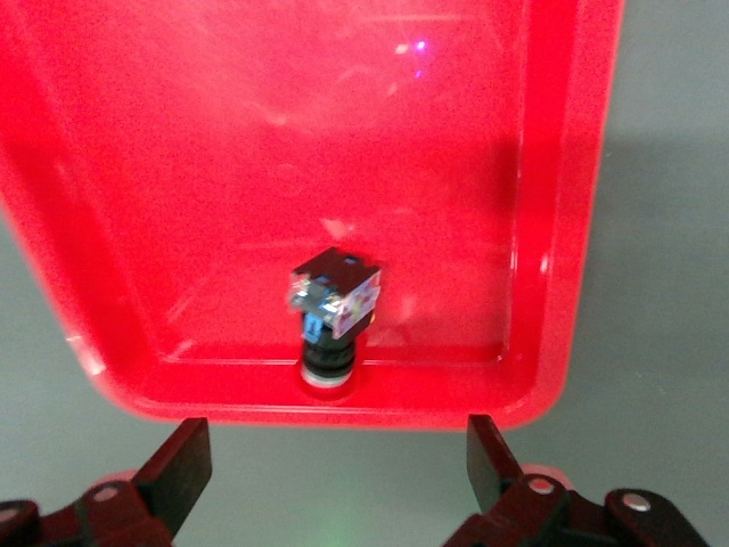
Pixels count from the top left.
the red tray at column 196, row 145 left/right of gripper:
Left.
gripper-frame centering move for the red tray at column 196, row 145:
Left: 71 mm, then up: 121 mm.
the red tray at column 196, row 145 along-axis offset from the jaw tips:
55 mm.
